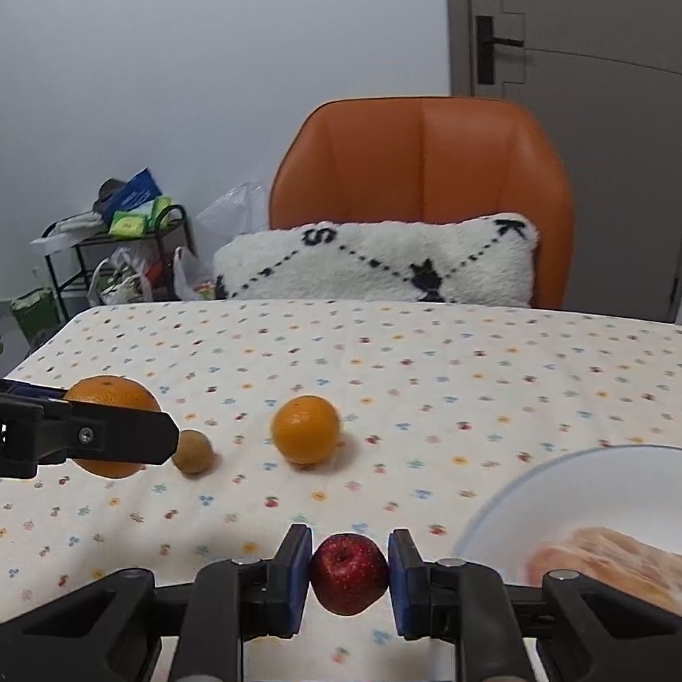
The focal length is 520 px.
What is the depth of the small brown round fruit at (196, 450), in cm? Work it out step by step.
Real span ≈ 2.6 cm
Endpoints: (188, 476), (202, 433)
Span in the image = √((202 - 188)² + (476 - 433)²) = 45 px
Depth = focal length · real span / span in the image = 520 · 2.6 / 45 = 30.0 cm
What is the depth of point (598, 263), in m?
1.686
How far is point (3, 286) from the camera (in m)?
2.323
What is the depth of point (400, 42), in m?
1.380
